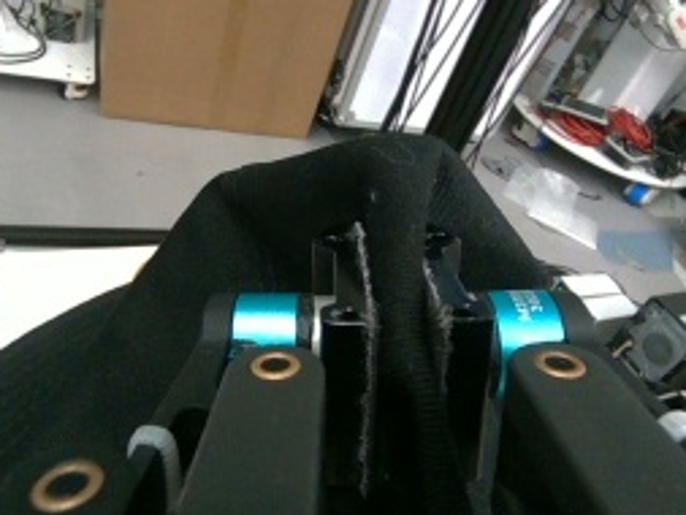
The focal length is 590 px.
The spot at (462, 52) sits 136.3 centimetres from the camera.
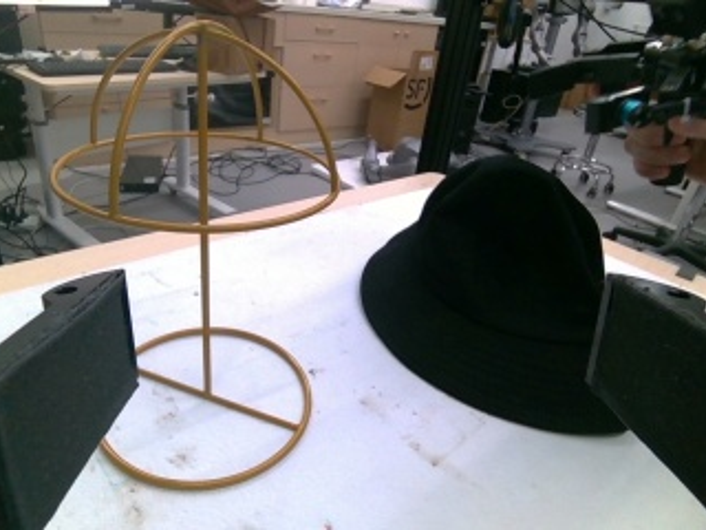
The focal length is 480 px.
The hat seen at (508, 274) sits 42.6 centimetres from the camera.
